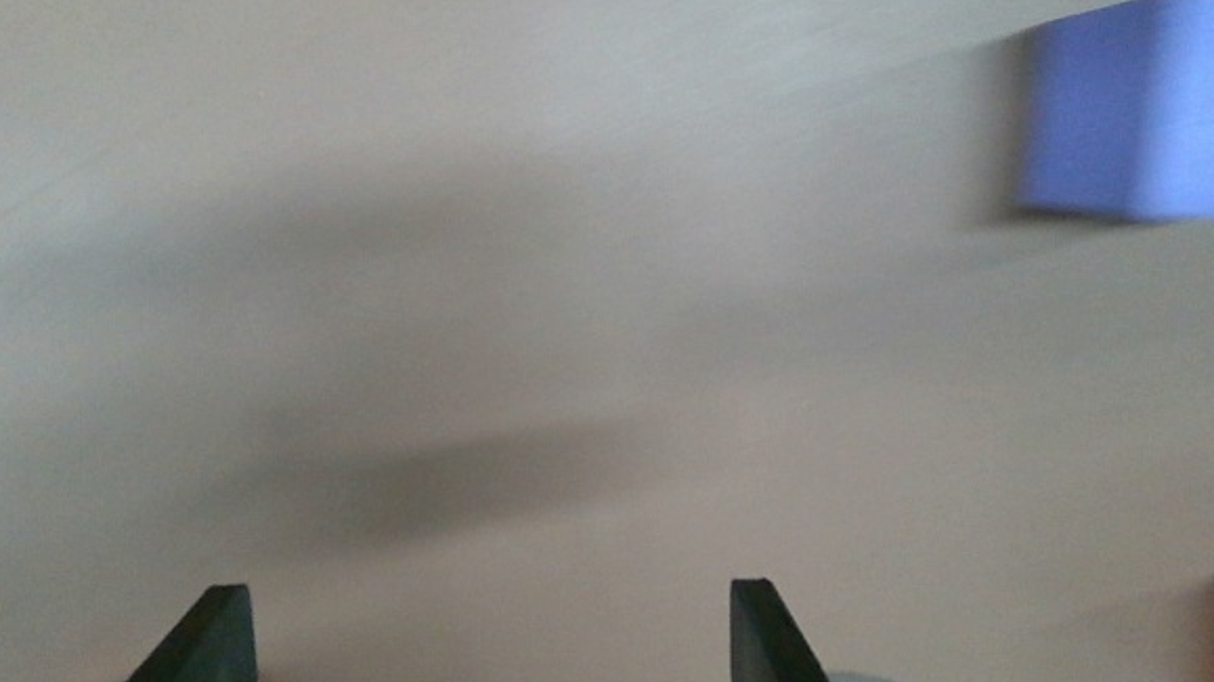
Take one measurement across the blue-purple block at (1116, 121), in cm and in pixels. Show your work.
True size ≈ 6.1 cm
Edges: (1116, 7), (1116, 217)
Apparent size = 217 − 7 = 210 px
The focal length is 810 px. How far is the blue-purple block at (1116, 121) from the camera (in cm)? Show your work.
Distance from the camera = focal length × true size ÷ apparent size = 810 × 6.1 ÷ 210 = 23.5 cm
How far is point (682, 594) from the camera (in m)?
0.301
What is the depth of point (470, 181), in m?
0.272
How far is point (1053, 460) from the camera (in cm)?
29.1
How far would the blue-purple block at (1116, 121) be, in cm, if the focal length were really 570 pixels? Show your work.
Distance from the camera = focal length × true size ÷ apparent size = 570 × 6.1 ÷ 210 = 16.6 cm
